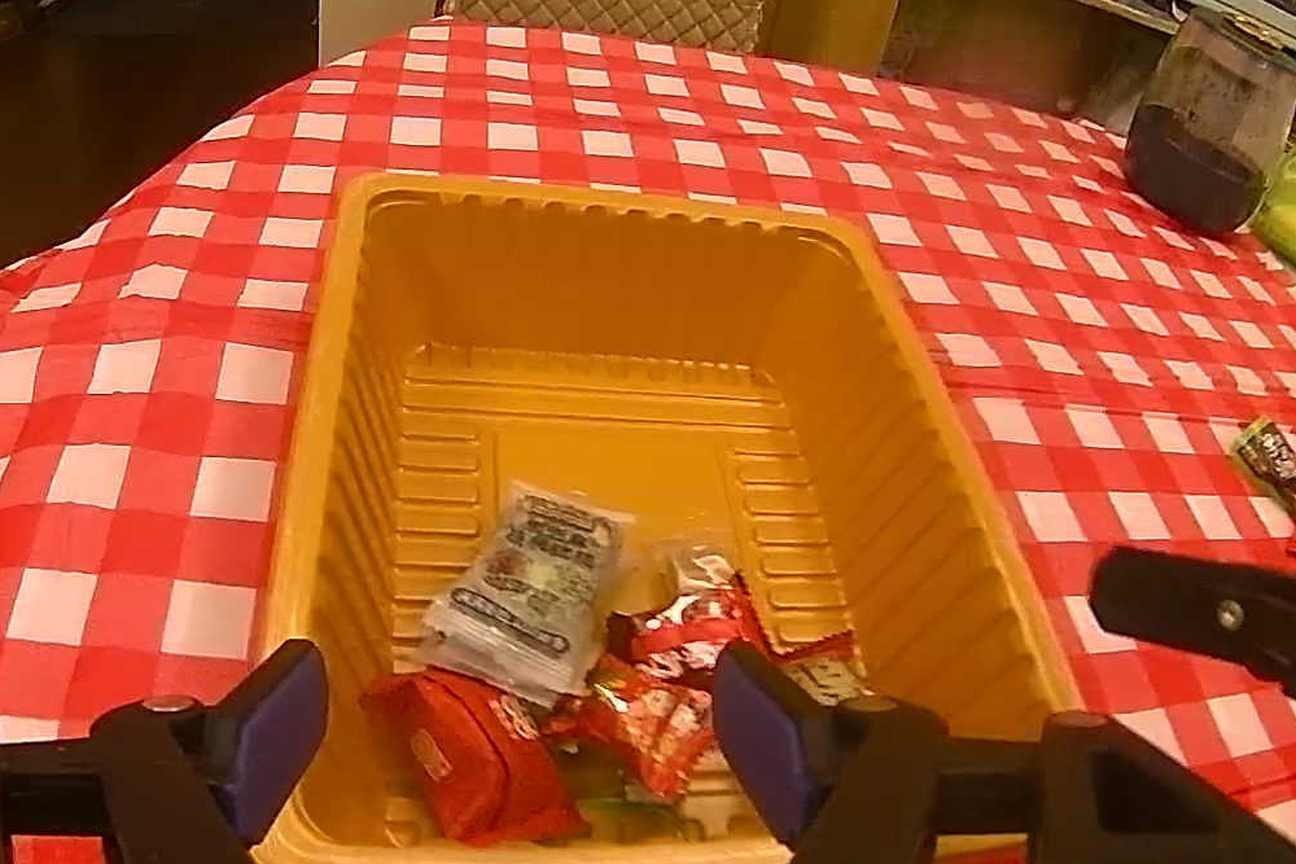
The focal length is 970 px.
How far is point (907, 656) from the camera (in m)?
0.290
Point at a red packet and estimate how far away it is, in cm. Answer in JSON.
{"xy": [477, 750], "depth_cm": 24.2}
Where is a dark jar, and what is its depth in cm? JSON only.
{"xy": [1211, 122], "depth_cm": 56.7}
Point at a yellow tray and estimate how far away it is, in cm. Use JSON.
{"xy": [684, 224], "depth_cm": 38.0}
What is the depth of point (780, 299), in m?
0.397
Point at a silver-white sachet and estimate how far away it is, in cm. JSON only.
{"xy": [534, 582], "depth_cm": 27.8}
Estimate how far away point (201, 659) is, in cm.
28.2
